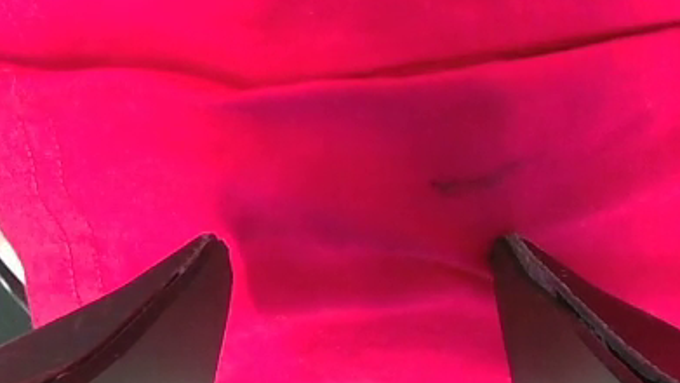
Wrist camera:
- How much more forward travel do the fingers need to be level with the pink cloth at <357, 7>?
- Approx. 2.5 centimetres.
